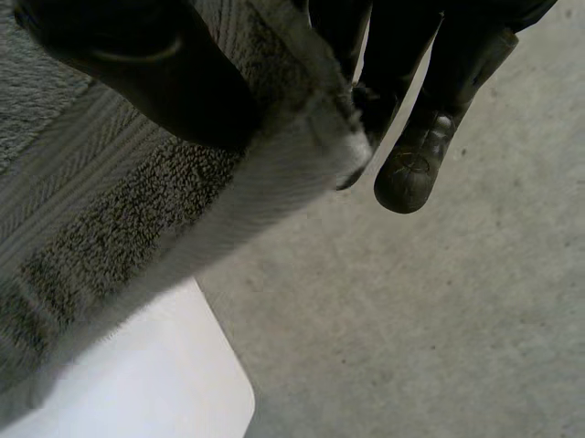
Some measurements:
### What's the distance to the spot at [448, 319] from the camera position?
69.3 cm

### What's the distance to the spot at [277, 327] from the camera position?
76.3 cm

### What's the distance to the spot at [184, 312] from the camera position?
70.1 cm

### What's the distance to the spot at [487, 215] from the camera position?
65.8 cm

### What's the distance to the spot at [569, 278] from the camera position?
64.4 cm

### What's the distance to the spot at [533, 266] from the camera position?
65.3 cm

